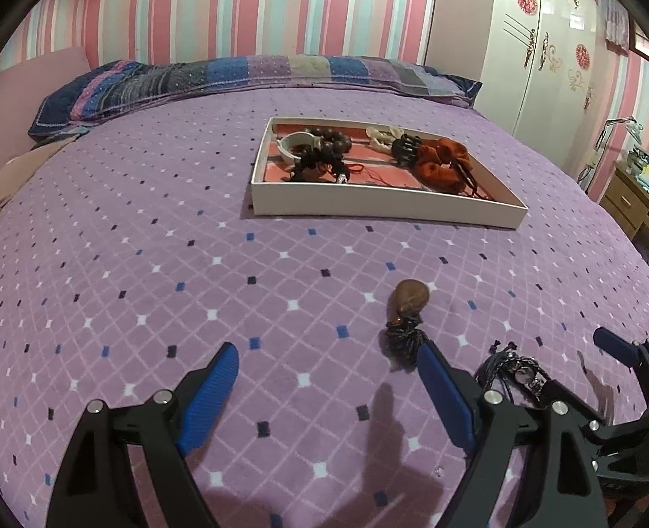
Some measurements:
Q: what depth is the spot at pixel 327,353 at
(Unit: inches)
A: about 5.8 in
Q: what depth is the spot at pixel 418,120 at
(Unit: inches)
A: about 23.9 in
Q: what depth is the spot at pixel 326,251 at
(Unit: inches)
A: about 8.3 in
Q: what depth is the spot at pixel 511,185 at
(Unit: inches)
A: about 15.4 in
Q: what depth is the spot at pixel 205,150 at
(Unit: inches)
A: about 14.1 in
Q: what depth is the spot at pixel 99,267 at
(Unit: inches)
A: about 6.9 in
